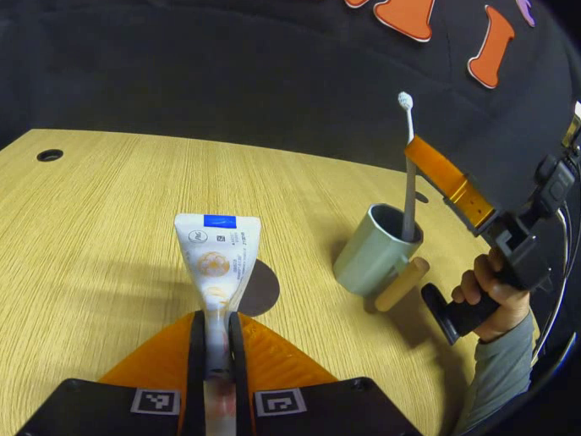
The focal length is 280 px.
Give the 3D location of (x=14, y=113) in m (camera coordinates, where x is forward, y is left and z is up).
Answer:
(0.345, 0.642, 0.290)

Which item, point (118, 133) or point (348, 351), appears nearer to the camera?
point (348, 351)

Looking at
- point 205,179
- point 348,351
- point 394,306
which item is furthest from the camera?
point 205,179

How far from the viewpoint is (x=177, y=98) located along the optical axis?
50.7 centimetres

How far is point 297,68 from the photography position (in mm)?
517

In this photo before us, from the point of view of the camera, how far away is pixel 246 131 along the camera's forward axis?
0.62 metres

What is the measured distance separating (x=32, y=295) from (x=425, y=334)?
54.2 cm

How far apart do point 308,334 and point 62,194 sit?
45.5 centimetres

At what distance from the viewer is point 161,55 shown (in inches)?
16.14

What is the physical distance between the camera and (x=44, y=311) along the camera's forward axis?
0.19m

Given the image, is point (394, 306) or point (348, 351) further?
point (394, 306)

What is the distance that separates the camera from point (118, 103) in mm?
467

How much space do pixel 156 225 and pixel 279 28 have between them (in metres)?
0.50

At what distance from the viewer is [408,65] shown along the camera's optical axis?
1.805ft

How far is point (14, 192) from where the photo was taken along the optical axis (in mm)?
284

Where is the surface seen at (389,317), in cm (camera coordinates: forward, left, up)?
(36.3, -15.6, -16.4)

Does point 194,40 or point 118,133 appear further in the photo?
point 118,133

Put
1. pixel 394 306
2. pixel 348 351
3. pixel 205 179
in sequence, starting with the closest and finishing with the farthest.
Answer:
pixel 348 351
pixel 394 306
pixel 205 179

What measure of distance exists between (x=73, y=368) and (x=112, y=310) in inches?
3.68

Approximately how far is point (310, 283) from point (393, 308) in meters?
0.14

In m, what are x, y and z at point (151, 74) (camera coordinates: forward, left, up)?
(0.437, 0.271, 0.346)

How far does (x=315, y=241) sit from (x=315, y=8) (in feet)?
1.75

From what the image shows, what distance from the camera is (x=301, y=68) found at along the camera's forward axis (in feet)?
1.71
